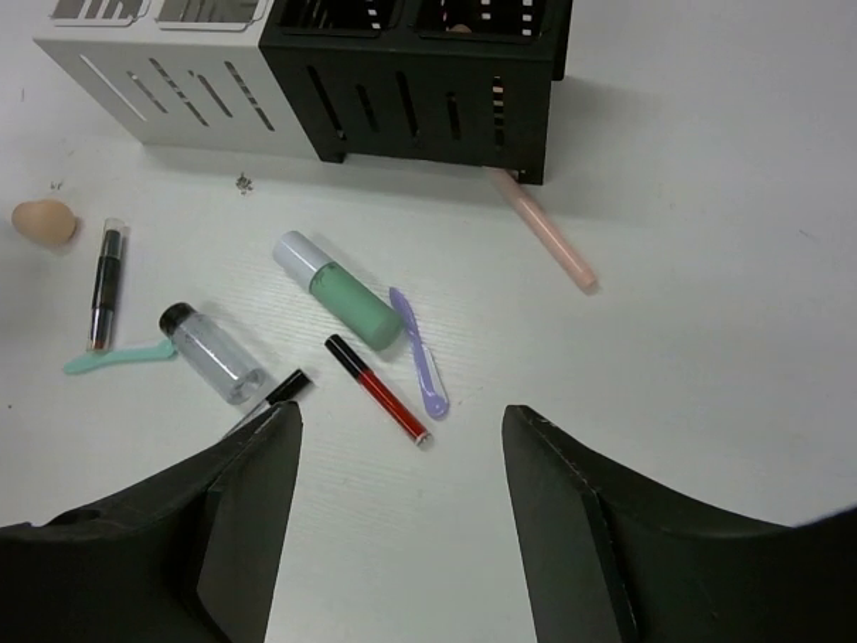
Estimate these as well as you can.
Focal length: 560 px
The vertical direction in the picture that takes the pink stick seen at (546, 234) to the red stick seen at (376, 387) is down.
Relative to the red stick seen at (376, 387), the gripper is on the right.
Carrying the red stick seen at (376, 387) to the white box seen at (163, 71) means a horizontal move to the left in the frame.
